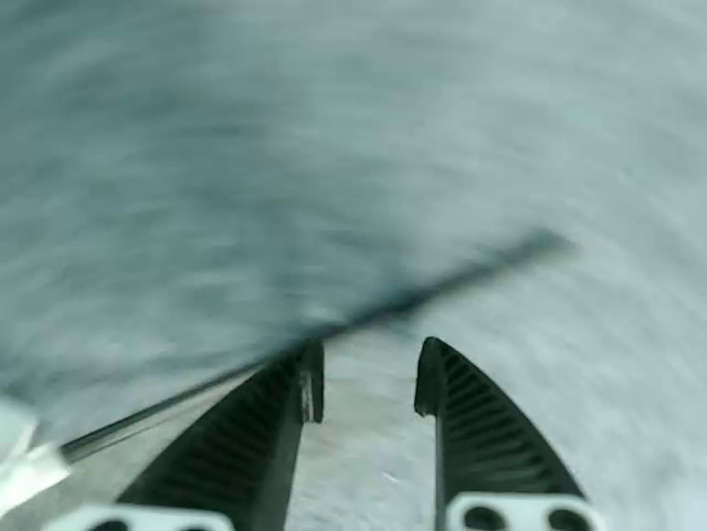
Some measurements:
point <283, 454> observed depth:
9.6 centimeters
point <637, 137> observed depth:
11.6 centimeters
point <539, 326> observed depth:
13.1 centimeters
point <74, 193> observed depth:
11.4 centimeters
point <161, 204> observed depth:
11.5 centimeters
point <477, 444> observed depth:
9.1 centimeters
